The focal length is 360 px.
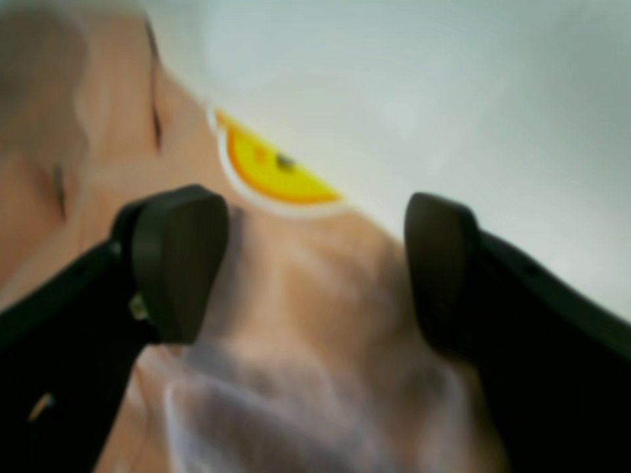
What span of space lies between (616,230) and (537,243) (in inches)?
0.88

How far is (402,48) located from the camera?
6.10 inches

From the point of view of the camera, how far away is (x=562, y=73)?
129mm

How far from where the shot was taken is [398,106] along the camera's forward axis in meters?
0.153

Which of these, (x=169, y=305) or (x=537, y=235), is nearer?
(x=169, y=305)

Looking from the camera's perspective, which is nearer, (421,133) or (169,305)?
(169,305)

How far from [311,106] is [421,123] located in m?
0.053

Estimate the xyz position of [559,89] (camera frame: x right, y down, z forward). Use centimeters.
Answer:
(8.6, -5.2, 12.8)

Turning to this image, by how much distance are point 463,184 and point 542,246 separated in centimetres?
3.4

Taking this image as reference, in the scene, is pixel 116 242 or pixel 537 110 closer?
pixel 116 242

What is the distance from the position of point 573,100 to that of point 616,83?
0.013 m

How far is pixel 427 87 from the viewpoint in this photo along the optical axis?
0.487 feet

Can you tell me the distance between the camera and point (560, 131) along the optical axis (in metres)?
0.127

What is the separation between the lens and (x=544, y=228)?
0.414ft

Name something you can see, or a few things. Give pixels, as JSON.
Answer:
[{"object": "fabric", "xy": [311, 263]}]

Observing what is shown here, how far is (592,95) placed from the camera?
0.124 m

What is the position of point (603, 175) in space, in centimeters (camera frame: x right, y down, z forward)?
(9.5, -2.0, 12.0)

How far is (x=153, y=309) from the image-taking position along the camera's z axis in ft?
0.263
